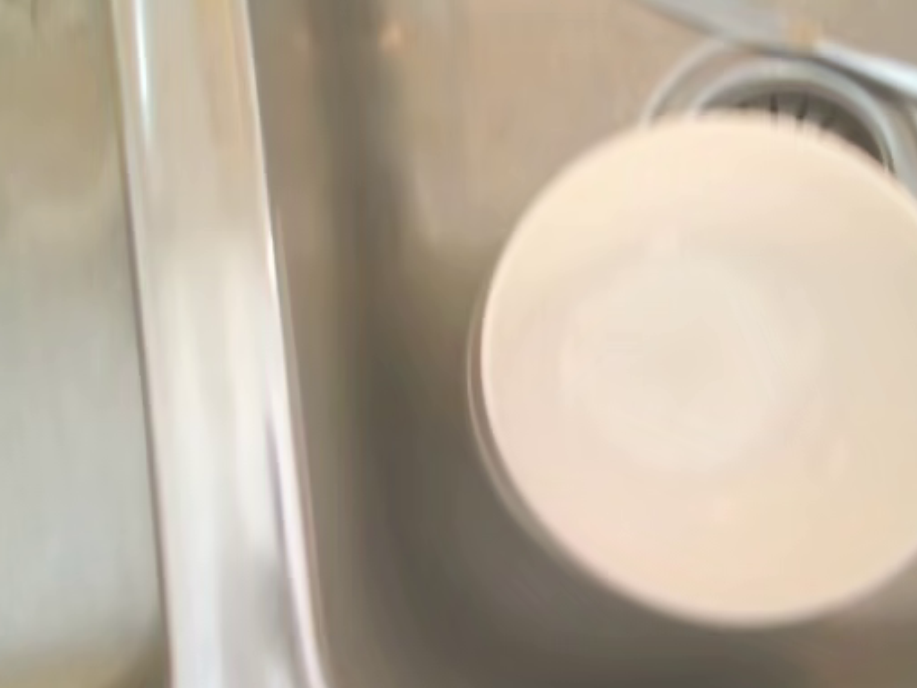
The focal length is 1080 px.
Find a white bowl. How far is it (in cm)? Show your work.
Pixel: (731, 345)
Edge pixels: (683, 616), (777, 127)
Apparent span = sqrt((777 - 683)^2 + (616 - 127)^2) = 498 px
Real span: about 13.7 cm
Depth = focal length * real span / apparent span = 1080 * 13.7 / 498 = 29.7 cm
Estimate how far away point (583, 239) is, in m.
0.311
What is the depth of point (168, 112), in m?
0.216
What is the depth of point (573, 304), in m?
0.320
